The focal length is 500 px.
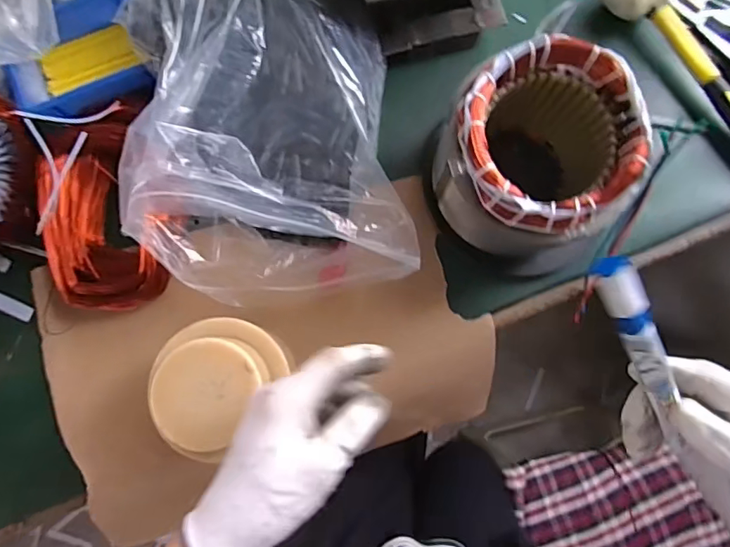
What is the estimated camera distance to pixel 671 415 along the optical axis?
270 mm

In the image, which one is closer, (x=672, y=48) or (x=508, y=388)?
(x=672, y=48)

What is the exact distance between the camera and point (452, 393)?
590 mm

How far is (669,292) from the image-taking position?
1033 mm

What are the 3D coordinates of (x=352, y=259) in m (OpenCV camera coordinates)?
(-0.011, -0.015, 0.514)

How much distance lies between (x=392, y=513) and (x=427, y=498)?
128mm

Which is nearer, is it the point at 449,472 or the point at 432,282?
the point at 432,282

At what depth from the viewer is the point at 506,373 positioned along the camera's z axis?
54.29 inches

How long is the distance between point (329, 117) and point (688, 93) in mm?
382

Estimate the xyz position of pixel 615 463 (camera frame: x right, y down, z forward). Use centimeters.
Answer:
(41.0, 31.0, 80.3)

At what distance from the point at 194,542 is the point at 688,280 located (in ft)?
3.39

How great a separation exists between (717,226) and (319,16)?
1.542 feet

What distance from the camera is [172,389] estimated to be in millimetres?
394

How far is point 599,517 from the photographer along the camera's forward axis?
770mm

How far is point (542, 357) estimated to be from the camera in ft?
4.33

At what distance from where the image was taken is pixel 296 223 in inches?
16.64

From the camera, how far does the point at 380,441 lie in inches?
25.17

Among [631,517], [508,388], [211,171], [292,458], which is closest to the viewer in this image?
[292,458]

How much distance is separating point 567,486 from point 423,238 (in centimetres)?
53.2

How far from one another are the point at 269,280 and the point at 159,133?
161 millimetres

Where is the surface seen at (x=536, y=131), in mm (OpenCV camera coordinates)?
(178, -147, 507)

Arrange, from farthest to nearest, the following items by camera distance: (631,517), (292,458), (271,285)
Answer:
1. (631,517)
2. (271,285)
3. (292,458)

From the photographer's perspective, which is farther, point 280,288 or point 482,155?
point 280,288
